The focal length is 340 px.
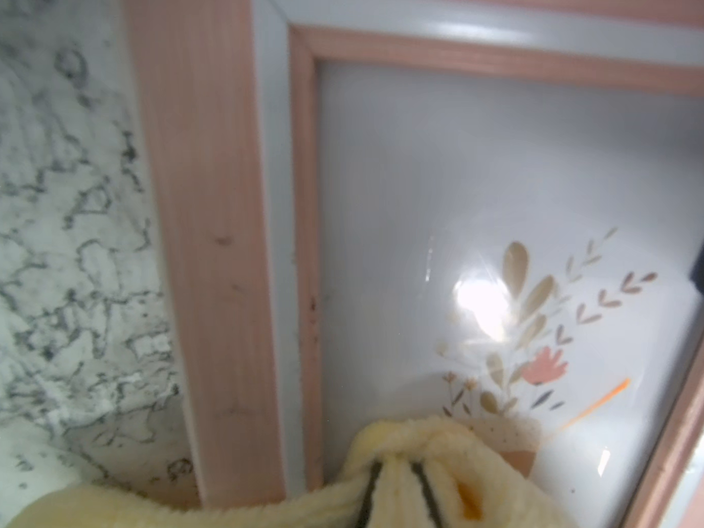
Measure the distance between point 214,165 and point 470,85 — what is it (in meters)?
0.050

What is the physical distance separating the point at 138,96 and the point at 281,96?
0.081 feet

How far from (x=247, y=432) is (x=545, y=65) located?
98 millimetres

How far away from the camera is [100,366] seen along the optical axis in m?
0.088

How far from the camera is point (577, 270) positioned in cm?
7.4

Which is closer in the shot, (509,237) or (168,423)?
(509,237)

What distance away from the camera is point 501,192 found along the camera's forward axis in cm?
6.9

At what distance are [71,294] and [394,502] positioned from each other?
8.3 cm

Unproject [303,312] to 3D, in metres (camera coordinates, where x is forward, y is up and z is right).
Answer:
(0.077, -0.010, -0.010)

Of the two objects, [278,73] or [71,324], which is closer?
[278,73]

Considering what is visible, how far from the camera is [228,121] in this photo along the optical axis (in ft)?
0.212

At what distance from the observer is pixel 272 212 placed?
2.74 inches

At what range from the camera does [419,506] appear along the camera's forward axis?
71mm

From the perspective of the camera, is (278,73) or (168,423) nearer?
(278,73)

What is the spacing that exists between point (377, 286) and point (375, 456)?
42 mm

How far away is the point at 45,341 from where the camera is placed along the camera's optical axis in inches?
3.40

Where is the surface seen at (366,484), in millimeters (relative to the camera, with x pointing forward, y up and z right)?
(84, -52, 4)

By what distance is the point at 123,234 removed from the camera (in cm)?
7.7

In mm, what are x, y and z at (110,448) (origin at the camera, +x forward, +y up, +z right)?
(96, -46, -63)

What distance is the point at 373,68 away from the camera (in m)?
0.063

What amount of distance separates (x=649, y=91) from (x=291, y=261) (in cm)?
7.6
